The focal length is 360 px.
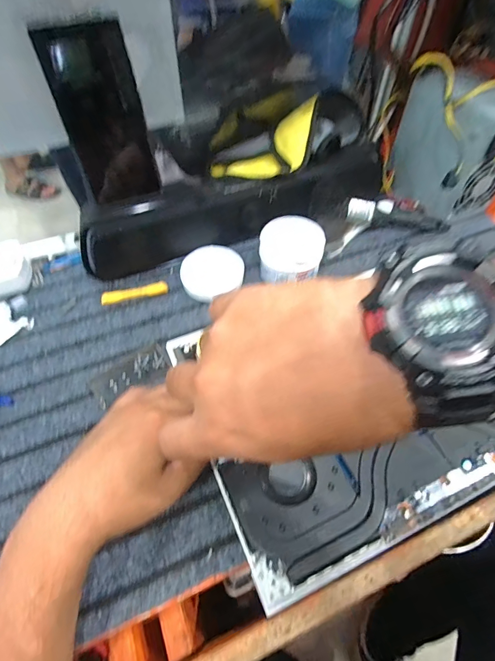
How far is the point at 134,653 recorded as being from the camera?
0.28 m

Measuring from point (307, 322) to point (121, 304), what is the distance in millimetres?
354

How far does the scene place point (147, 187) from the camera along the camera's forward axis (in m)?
0.43

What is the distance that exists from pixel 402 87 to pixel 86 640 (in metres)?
0.70

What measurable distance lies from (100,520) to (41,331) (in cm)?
27.5

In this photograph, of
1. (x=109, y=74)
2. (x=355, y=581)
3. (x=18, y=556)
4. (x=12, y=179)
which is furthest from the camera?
(x=12, y=179)

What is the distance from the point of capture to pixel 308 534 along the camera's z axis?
28.4cm

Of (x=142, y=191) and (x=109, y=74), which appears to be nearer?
(x=109, y=74)

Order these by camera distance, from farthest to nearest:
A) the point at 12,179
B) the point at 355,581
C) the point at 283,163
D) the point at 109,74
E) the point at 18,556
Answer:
the point at 12,179, the point at 283,163, the point at 109,74, the point at 355,581, the point at 18,556

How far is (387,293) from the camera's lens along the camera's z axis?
0.12 meters

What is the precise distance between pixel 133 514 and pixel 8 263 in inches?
14.91

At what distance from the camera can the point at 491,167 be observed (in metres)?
0.47

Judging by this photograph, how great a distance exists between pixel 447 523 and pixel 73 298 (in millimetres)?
459

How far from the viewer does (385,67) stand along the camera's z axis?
51.5 cm

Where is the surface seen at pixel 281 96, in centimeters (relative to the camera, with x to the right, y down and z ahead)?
(5.0, -34.2, 53.2)

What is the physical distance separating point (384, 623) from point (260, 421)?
0.93 m

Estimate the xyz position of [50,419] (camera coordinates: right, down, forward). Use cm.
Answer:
(-19.5, 8.8, 36.1)

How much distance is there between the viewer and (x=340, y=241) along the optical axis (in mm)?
498

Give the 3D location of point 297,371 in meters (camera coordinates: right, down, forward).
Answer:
(0.019, 0.016, 0.141)

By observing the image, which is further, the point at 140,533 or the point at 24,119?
the point at 24,119

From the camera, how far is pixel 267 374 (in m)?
0.15

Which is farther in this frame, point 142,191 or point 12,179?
point 12,179

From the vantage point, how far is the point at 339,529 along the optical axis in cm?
28.8
